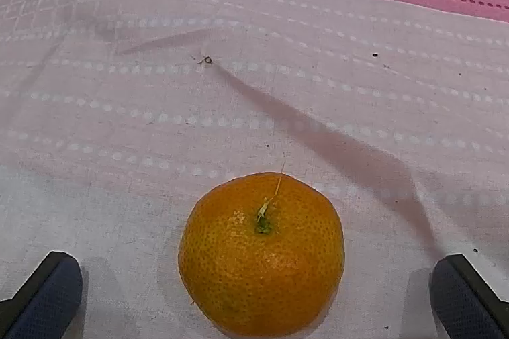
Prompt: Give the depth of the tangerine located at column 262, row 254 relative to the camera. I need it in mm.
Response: 90 millimeters.

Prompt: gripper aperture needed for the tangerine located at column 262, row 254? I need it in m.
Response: 0.04 meters.

